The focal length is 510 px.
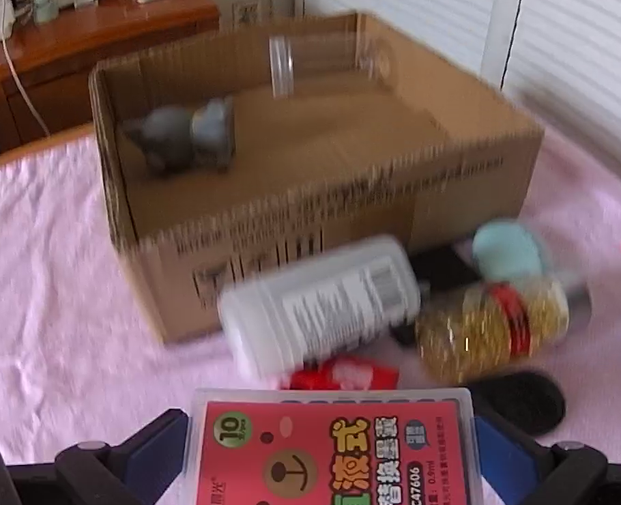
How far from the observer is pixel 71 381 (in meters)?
0.25

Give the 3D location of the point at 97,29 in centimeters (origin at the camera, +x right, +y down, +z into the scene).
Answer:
(-38.8, -41.1, 80.5)

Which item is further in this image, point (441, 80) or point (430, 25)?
point (430, 25)

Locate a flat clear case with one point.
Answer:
(332, 470)

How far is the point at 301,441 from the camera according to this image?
0.12 m

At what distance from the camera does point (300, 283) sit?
0.699ft

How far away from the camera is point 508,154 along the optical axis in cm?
27.7

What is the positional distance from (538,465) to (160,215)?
0.892ft

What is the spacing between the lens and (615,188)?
1.194 feet

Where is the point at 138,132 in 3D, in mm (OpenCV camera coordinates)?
(-115, -82, 321)

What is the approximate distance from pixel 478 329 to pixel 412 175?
0.09m

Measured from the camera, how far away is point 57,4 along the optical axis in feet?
2.97

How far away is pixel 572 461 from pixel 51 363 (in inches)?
10.36

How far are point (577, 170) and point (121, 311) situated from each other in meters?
0.36

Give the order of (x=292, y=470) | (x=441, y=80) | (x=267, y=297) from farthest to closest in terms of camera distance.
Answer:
(x=441, y=80) → (x=267, y=297) → (x=292, y=470)

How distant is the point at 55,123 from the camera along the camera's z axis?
850 millimetres

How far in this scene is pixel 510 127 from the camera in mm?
304

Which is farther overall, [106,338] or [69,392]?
[106,338]
